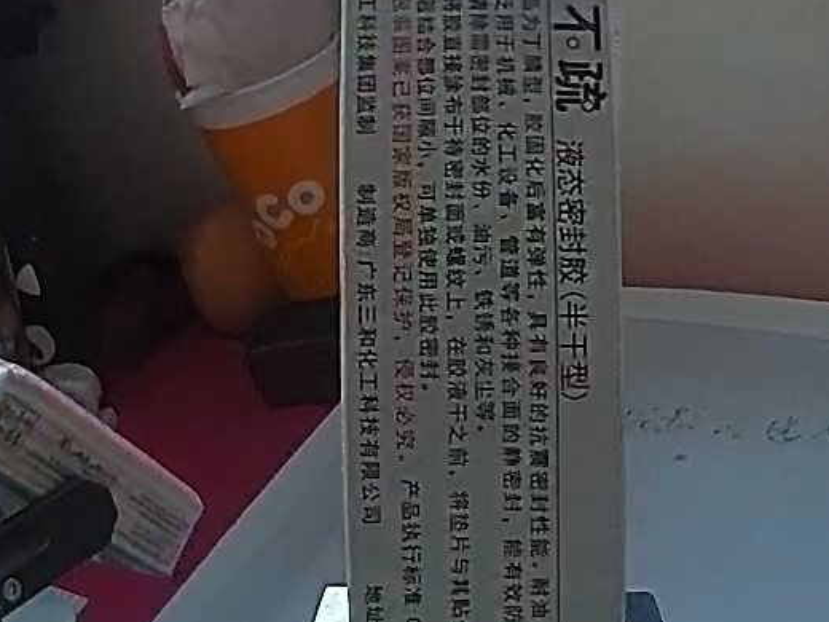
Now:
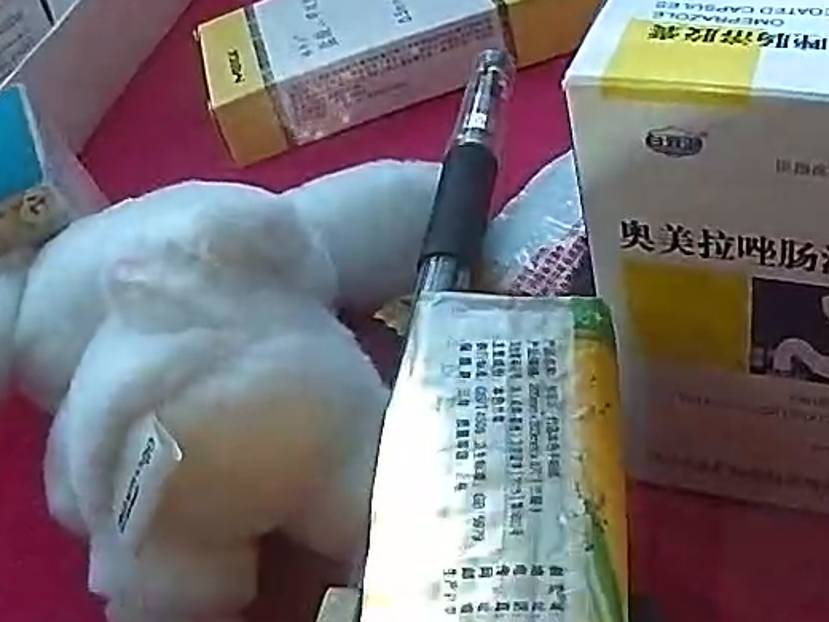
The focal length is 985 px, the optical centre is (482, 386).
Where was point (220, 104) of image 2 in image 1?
out of view
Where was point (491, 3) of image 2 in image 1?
out of view
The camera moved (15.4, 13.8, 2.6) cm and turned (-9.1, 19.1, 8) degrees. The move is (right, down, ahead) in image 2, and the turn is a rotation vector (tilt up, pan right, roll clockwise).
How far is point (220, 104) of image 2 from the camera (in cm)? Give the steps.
In image 1: out of view, so can't triangulate
Depth by eye ≈ 24.2 cm
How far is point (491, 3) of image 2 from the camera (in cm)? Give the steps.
In image 1: out of view, so can't triangulate
Depth by eye ≈ 24.7 cm
